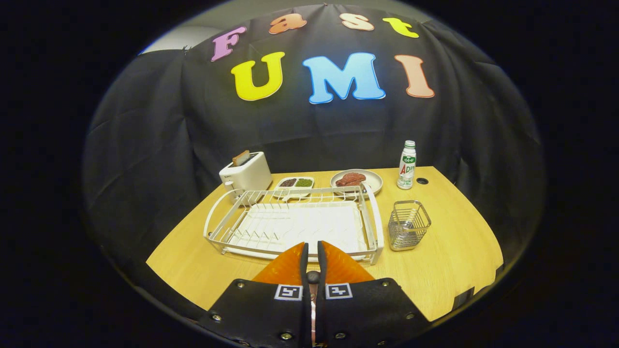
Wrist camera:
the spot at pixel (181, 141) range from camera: 715 millimeters
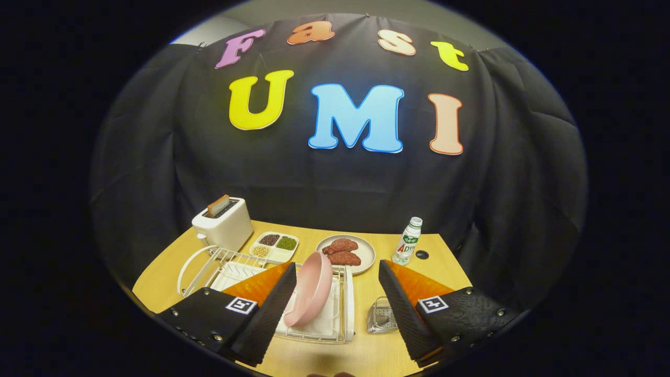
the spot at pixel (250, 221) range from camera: 618 millimeters
